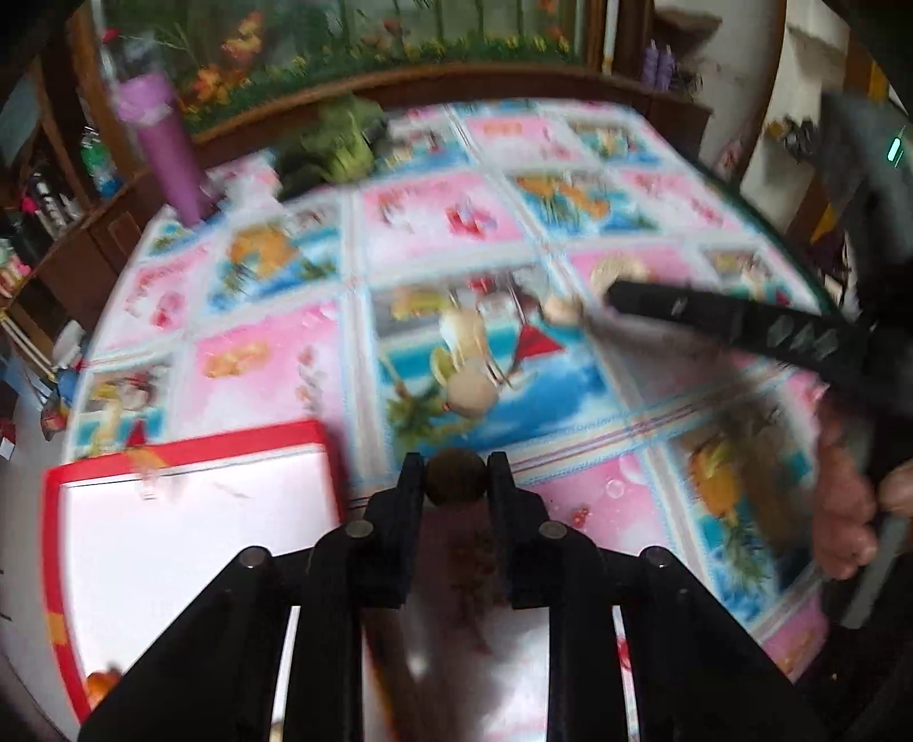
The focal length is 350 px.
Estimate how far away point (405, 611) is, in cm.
13.0
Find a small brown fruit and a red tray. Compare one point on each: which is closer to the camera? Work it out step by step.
Small brown fruit: pixel (455, 484), depth ≈ 11.8 cm
Red tray: pixel (189, 450), depth ≈ 14.4 cm
Comparison: 11.8 < 14.4
Closer: small brown fruit
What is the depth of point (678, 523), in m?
0.142
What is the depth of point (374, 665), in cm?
11.2
